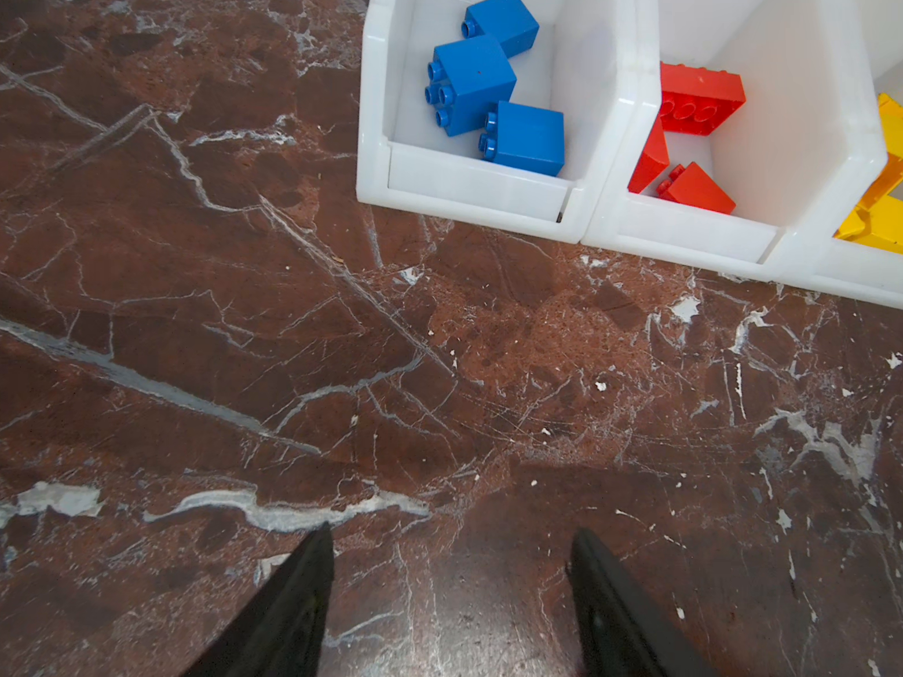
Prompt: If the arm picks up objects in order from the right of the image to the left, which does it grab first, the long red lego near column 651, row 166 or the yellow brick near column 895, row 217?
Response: the yellow brick

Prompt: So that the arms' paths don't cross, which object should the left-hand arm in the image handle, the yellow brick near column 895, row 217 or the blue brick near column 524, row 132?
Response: the blue brick

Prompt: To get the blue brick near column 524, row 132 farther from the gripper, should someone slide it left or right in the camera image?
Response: right

